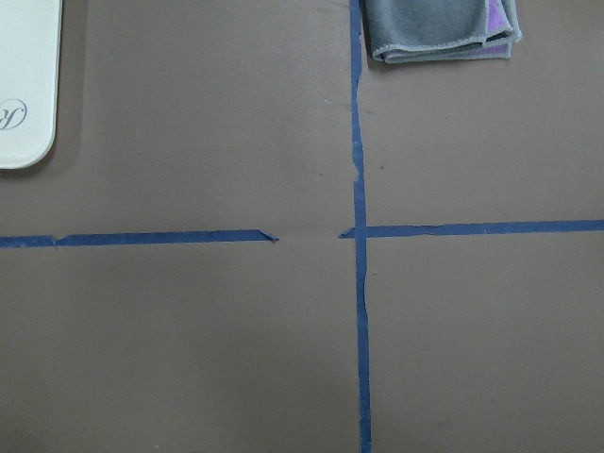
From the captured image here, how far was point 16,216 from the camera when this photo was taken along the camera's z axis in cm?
38.3

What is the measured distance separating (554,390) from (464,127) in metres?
0.25

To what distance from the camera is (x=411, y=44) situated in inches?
15.05

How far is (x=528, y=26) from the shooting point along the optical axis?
0.40 m

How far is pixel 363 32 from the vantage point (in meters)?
0.40

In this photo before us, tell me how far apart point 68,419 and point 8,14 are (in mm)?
364

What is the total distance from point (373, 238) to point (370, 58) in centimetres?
16.4

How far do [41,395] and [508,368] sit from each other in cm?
41.2

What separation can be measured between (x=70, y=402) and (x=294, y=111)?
12.72 inches

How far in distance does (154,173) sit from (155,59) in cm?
10.2

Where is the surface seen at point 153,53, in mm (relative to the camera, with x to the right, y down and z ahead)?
(-134, -154, 391)

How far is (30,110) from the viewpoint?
385 mm

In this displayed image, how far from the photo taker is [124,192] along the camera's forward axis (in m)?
0.39

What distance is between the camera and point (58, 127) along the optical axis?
0.39 m

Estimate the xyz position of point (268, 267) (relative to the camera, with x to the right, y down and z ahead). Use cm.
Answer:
(-3.1, 3.8, 38.8)

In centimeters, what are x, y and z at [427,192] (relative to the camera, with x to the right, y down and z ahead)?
(11.2, -3.0, 39.3)

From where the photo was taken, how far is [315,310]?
0.39 metres

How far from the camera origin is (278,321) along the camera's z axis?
0.39 m
